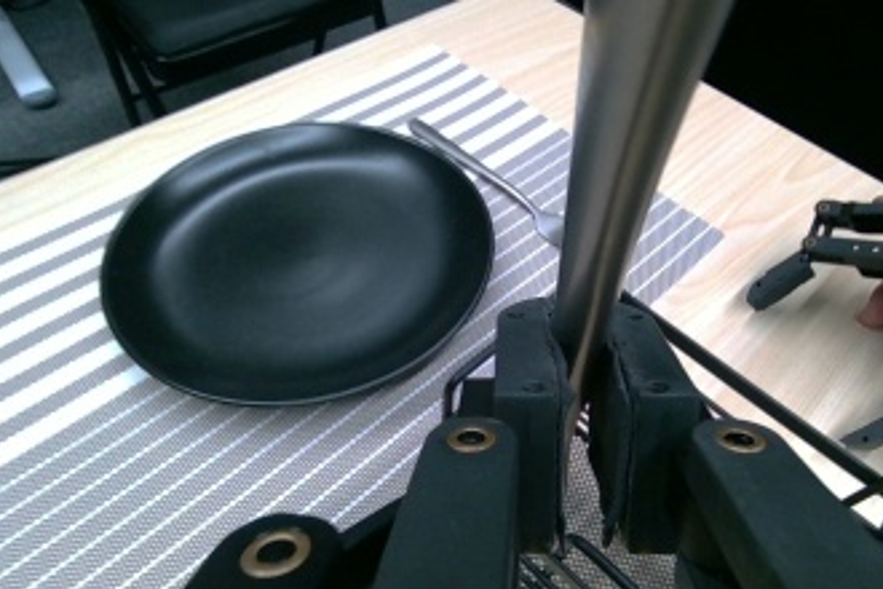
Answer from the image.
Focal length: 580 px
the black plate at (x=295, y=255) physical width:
206 mm
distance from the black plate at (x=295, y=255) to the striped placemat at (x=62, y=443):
146 mm
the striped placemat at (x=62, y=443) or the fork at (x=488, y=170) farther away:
the fork
